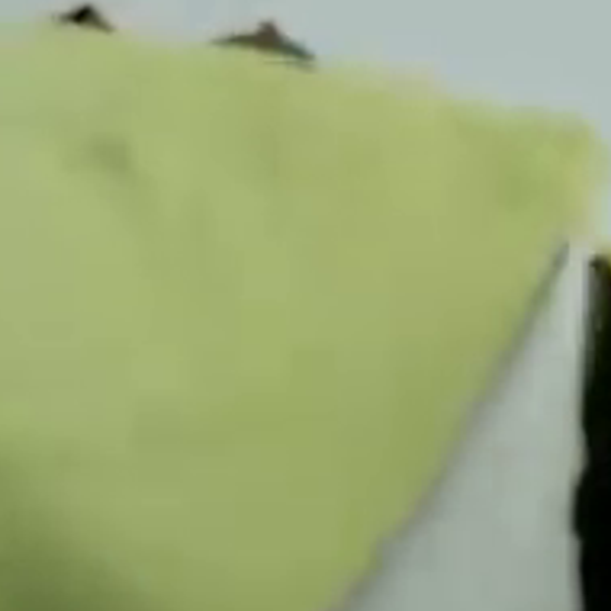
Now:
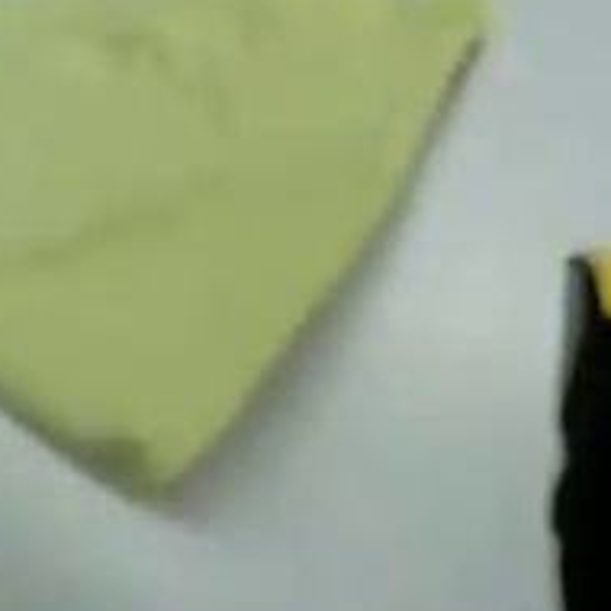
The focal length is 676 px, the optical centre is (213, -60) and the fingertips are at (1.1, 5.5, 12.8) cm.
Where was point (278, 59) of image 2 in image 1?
[315, 225]
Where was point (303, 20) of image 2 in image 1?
[344, 168]
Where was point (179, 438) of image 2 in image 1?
out of view
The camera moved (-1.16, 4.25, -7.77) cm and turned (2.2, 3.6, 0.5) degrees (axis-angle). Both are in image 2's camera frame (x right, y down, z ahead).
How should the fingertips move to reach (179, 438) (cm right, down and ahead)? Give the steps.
Match in image 1: out of view, so can't triangulate
Estimated depth ≈ 14.3 cm
Right of the camera ≈ -0.9 cm
Down from the camera ≈ 13.2 cm
Offset = (right, down, depth) - fingertips = (-0.9, 13.2, 14.3) - (1.1, 5.5, 12.8) = (-2.0, 7.7, 1.5) cm
Would closing now pinch that exact spot? no
